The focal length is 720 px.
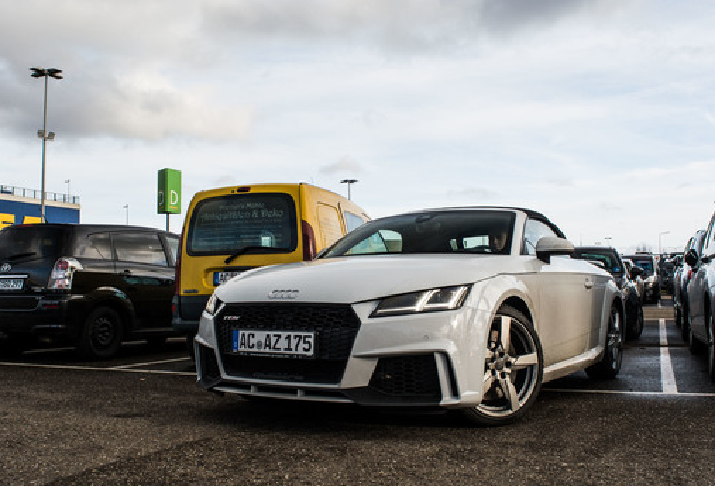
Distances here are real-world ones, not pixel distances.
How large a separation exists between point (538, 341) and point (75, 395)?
3.32 m

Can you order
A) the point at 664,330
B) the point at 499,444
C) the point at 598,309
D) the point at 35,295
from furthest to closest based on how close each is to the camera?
the point at 664,330 > the point at 35,295 > the point at 598,309 > the point at 499,444

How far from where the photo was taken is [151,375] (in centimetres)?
650

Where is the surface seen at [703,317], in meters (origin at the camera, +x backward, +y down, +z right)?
(-6.21, 0.64, 2.93)

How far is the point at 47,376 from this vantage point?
6426 millimetres

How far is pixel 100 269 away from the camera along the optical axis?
8316 mm

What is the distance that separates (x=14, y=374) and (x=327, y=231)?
324 cm

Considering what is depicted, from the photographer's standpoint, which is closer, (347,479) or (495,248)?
(347,479)

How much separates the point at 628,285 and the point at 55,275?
758 cm

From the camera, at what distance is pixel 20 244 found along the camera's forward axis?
8.10 m

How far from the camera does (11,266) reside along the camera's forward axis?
26.2ft

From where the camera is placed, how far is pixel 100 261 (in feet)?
27.4

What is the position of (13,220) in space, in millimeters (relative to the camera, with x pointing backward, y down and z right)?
(-48116, -1513, -23100)

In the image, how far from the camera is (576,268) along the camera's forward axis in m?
5.73

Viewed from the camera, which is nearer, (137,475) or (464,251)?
(137,475)

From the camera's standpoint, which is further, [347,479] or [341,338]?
[341,338]

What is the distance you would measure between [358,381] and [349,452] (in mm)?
385

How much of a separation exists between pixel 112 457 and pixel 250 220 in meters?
3.76

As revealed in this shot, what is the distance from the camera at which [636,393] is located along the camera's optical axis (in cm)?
532

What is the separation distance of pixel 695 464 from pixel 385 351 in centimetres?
148

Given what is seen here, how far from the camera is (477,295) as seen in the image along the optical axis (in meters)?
3.91

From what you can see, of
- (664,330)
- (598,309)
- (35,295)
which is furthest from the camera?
(664,330)

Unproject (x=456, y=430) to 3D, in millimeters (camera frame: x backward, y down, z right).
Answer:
(-3916, 1016, 534)
